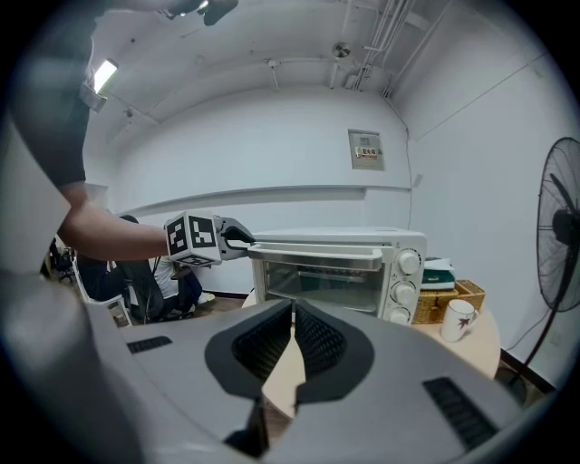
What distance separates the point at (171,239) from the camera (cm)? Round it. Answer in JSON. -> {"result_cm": 18}
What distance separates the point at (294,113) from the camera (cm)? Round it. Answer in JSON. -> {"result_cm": 146}
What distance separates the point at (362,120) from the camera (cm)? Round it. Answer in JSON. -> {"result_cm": 142}
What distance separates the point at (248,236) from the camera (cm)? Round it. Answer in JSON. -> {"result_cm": 34}
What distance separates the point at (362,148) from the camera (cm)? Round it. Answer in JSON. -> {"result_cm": 147}
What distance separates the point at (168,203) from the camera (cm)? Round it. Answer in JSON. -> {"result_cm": 174}
